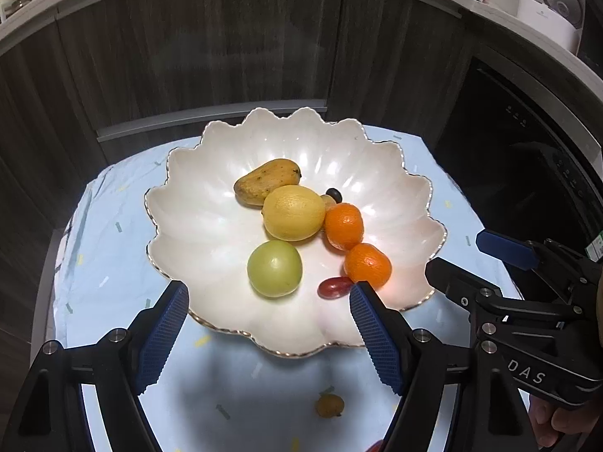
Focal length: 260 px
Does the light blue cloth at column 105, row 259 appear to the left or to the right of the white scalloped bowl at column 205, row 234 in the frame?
left
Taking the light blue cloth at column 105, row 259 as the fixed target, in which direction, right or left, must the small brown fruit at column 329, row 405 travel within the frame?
left
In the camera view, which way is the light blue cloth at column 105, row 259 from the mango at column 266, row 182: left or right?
left
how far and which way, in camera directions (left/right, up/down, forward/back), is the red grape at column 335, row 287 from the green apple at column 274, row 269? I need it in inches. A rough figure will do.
right 2 in / down 1 in / forward 1 in
